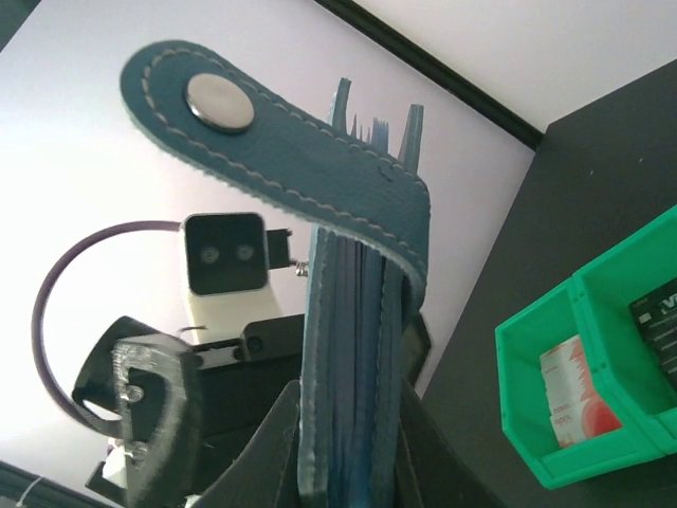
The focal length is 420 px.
Prompt: Of the two, pixel column 115, row 268 and pixel column 349, row 169, which one is farther back?
Response: pixel column 115, row 268

Prompt: In terms of distance to the camera, which is greater: pixel column 119, row 173 or pixel column 637, row 38?
Response: pixel column 119, row 173

Prompt: What's the camera's distance to pixel column 481, row 399? In centimetres, please.
Response: 61.0 centimeters

Prompt: I want to know how far pixel column 349, row 169 is from pixel column 119, row 173. In centimetres, please.
Response: 79.7 centimeters

